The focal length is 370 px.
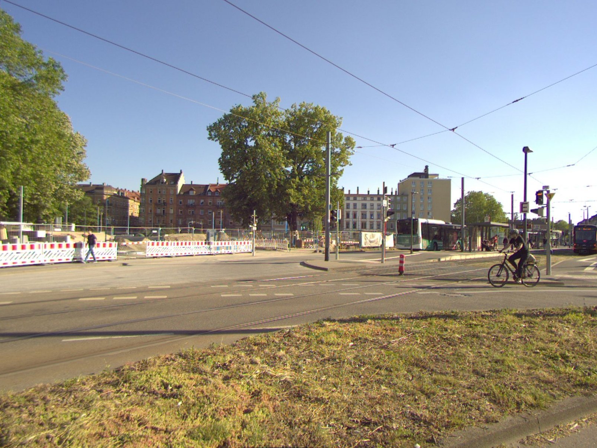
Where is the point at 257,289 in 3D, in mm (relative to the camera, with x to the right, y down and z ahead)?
(-1075, 1636, 9542)

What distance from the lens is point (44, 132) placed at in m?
28.7

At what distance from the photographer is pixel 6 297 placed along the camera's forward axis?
7.84 metres

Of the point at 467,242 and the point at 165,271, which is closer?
the point at 165,271

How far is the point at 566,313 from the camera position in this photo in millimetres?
6113

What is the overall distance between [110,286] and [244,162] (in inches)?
1758

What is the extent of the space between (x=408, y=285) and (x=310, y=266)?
672cm

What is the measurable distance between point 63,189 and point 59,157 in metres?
5.91

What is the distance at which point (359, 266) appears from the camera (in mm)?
17463

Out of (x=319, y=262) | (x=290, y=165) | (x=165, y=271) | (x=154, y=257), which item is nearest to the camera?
(x=165, y=271)

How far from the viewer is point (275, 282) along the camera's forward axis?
11.0 meters

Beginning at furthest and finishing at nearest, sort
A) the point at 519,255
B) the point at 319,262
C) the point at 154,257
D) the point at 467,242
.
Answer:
the point at 467,242 → the point at 154,257 → the point at 319,262 → the point at 519,255

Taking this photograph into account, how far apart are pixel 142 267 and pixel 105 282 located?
520 centimetres

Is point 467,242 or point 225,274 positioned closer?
point 225,274

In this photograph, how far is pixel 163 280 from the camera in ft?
35.4

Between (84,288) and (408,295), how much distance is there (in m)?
8.02

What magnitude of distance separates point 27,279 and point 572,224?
172ft

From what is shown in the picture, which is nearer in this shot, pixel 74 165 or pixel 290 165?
pixel 74 165

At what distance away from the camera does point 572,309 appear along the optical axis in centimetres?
650

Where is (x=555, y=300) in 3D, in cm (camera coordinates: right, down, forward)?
(570, 163, 843)

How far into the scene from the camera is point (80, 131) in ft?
134

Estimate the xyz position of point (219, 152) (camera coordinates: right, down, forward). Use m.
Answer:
(-12.05, -10.45, 55.92)

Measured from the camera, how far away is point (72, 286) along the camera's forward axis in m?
9.65
